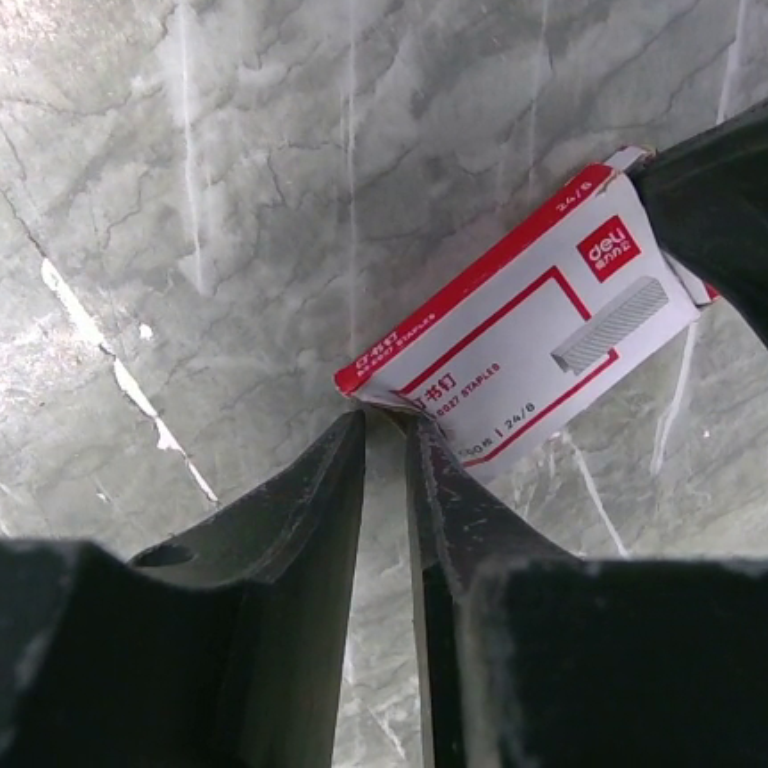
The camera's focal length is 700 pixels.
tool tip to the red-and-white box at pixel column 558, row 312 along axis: 13 mm
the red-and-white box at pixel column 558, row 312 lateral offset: right by 35 mm
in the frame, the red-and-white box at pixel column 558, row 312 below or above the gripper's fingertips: above
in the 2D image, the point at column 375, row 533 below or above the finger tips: below
